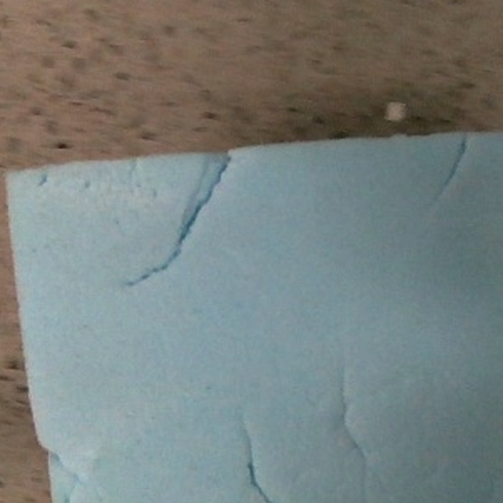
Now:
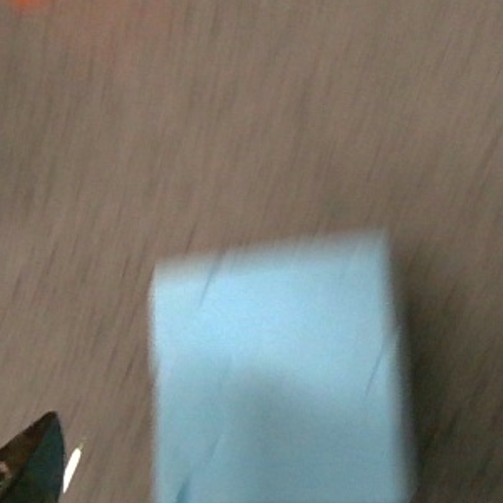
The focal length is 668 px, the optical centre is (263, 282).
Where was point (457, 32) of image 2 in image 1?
out of view
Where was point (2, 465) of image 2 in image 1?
on the gripper
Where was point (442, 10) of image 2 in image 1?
out of view
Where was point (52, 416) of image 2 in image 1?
on the gripper
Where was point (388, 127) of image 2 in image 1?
out of view
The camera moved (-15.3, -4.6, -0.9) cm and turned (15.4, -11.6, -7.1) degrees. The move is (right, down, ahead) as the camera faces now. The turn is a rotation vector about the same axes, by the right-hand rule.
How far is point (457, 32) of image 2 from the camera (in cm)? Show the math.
Match in image 1: out of view, so can't triangulate
Estimated depth ≈ 21.2 cm
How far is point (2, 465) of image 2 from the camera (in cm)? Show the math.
Match in image 1: it moves with the camera, so can't triangulate
Estimated depth ≈ 8.5 cm
